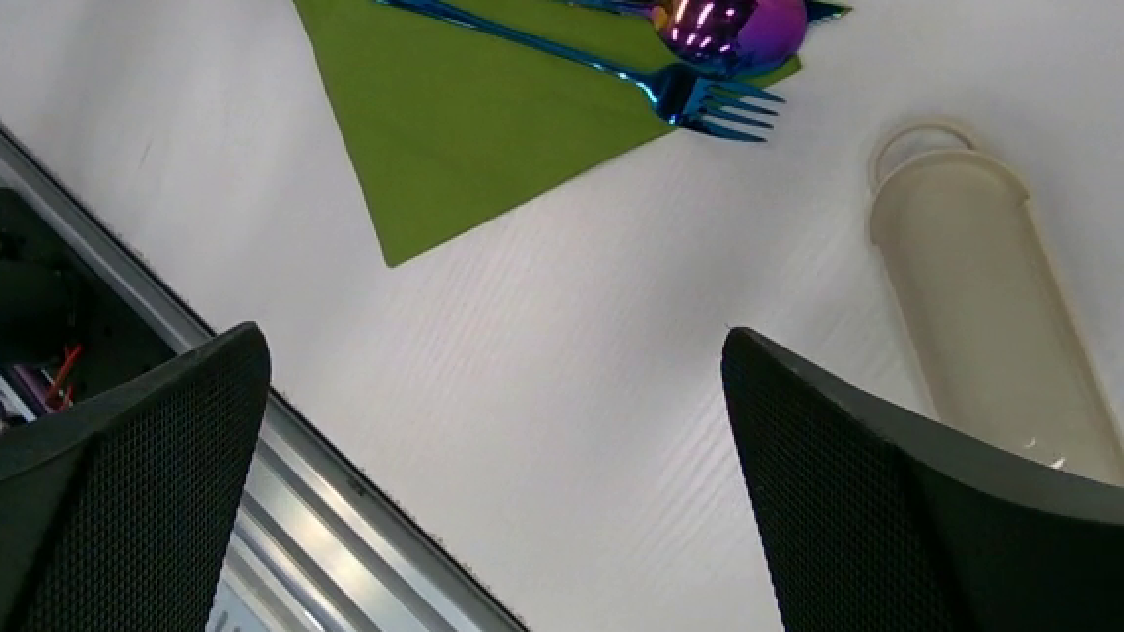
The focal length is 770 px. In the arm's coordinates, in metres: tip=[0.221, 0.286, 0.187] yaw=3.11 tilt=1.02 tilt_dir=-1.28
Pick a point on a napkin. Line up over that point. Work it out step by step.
Napkin: at (465, 109)
Spot straight below the gripper: (699, 327)
Error right in the picture ≈ -0.103 m
Error up in the picture ≈ 0.097 m
Picture right, in the arm's axes = (cos(yaw), sin(yaw)) = (cos(3.11), sin(3.11)) = (-1.000, 0.032)
Picture up, in the arm's axes = (-sin(yaw), cos(yaw)) = (-0.032, -1.000)
Move = error right * picture right + error up * picture up = -0.103 * (-1.000, 0.032) + 0.097 * (-0.032, -1.000) = (0.100, -0.100) m
Goal = tip + move = (0.221, 0.286) + (0.100, -0.100) = (0.321, 0.186) m
Distance to move = sqrt(0.100^2 + (-0.100)^2) = 0.141 m
Lined up already (within 0.02 m)? 0.141 >= 0.02, so no
